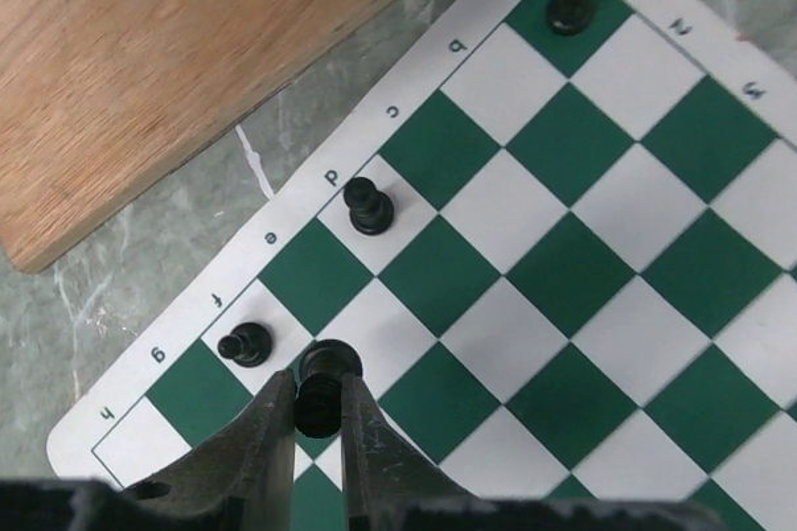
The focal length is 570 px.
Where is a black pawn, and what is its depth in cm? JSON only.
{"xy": [247, 344], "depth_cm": 23.2}
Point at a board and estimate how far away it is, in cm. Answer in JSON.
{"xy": [617, 311], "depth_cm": 22.5}
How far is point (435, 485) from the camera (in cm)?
7.9
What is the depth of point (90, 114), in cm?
25.0
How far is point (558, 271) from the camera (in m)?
0.229
